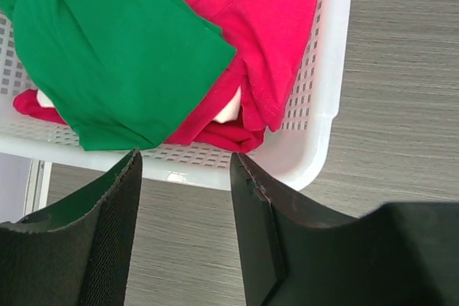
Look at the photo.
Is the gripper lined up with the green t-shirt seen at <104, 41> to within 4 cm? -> No
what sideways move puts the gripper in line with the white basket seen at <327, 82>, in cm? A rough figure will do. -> 10 right
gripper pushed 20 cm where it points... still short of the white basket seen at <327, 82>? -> No
